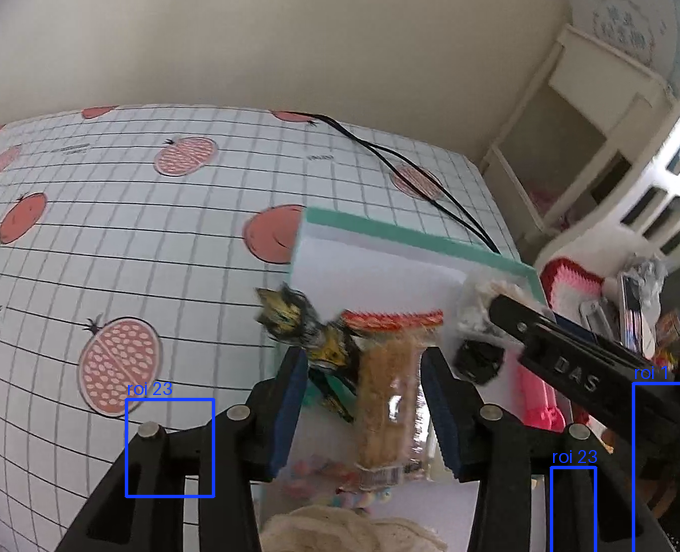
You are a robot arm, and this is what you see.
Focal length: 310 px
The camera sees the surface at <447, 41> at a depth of 0.335 m.
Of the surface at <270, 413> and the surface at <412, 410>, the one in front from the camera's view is the surface at <270, 413>.
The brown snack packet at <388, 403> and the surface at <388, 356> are 0.023 m apart.
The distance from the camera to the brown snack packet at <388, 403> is 0.134 m.
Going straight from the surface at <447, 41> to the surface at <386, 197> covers 0.284 m.
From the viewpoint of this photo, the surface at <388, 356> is 0.139 m away.
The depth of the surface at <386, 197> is 0.307 m.
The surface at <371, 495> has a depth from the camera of 0.132 m.
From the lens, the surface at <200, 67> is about 0.349 m away.
